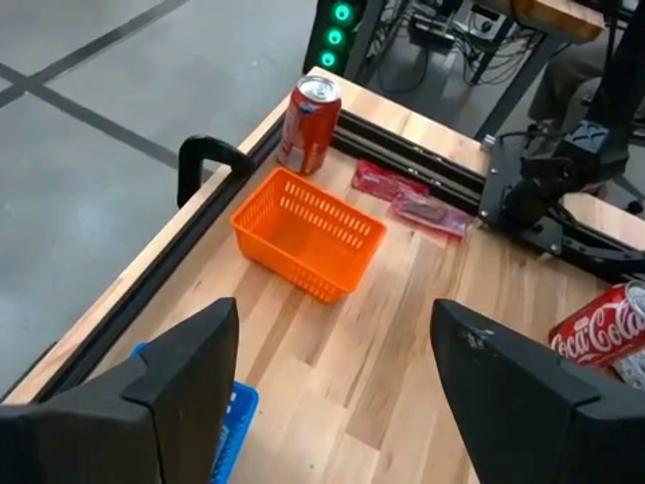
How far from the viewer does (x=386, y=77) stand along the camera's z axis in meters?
2.362

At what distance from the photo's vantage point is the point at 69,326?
1238 millimetres

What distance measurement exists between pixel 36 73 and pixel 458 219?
2.019 m

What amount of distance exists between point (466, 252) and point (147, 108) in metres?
1.718

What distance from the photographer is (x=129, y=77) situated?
1.981 meters

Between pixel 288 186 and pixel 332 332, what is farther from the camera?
pixel 288 186

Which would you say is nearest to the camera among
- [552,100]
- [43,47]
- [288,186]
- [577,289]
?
[288,186]

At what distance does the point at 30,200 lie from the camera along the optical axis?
145.1 centimetres

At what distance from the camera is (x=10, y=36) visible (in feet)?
6.352

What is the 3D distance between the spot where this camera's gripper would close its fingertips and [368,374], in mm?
376

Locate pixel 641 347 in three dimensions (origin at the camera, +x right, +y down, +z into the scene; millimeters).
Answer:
(331, 110, 465)

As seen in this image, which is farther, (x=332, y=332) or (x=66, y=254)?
(x=66, y=254)

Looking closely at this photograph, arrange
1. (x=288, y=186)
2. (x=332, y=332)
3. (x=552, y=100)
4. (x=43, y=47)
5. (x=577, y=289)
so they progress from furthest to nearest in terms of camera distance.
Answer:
(x=43, y=47) > (x=552, y=100) > (x=577, y=289) > (x=288, y=186) > (x=332, y=332)

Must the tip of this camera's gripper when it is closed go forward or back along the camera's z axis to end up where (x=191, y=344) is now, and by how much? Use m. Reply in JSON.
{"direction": "back", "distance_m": 0.033}

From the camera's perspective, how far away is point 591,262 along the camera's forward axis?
63.7 centimetres

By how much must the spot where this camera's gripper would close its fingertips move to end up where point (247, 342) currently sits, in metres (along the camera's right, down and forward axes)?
(-0.082, 0.084, 0.339)

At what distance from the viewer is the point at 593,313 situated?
0.485 metres

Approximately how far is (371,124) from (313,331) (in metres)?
0.372

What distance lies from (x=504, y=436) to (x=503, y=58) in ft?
9.939

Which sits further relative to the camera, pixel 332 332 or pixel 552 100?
pixel 552 100

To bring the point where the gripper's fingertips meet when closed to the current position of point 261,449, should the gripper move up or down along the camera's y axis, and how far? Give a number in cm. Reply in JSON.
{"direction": "down", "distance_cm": 16.9}

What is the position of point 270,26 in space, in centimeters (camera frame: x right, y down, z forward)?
(-30.8, -127.7, 256.3)

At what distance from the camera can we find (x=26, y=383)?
0.363m

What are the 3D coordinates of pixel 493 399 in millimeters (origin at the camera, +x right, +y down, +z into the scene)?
(31, 28, 79)

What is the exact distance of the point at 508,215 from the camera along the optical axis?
63.5cm

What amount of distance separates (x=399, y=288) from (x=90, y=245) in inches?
48.54

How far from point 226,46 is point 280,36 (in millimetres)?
360
